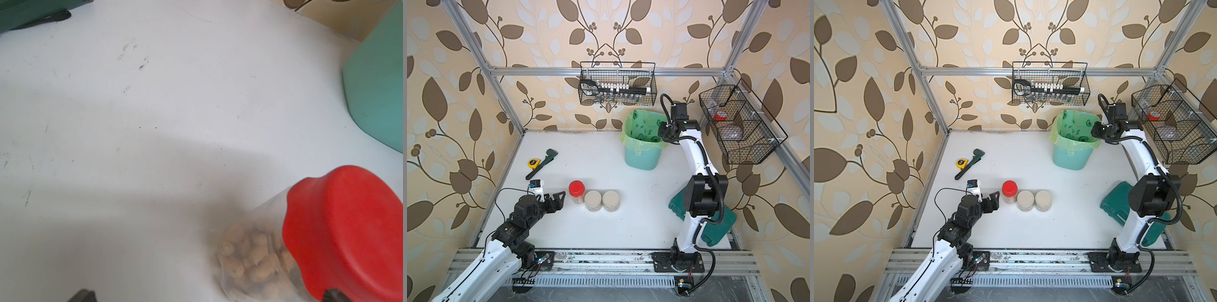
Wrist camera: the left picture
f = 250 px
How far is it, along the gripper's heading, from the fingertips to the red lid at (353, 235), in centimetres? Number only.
2.7

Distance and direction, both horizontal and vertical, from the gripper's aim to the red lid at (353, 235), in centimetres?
6.7 to the right and 0.6 up

